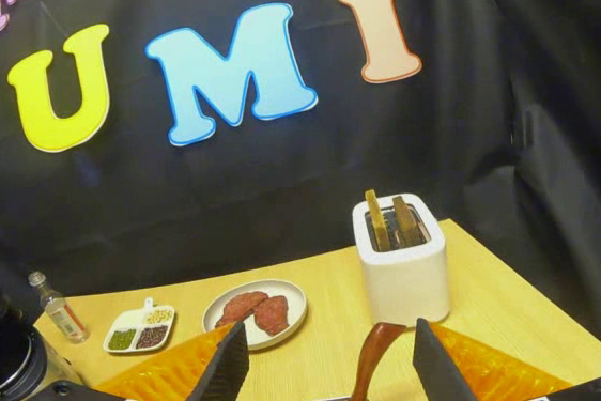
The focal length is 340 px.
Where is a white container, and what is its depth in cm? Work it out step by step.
Pixel: (405, 273)
Opposite edges: (362, 269), (445, 253)
Size in the image = √((445 - 362)² + (269 - 253)²) = 85 px
Actual size ≈ 11.4 cm
Depth = focal length × actual size / size in the image = 340 × 11.4 / 85 = 45.6 cm
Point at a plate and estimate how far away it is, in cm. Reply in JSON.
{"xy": [277, 287], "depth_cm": 65.7}
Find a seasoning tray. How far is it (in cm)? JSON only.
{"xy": [149, 319], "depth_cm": 59.7}
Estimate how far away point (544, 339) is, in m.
0.363
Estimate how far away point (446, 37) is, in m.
0.819
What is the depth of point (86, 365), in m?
0.467
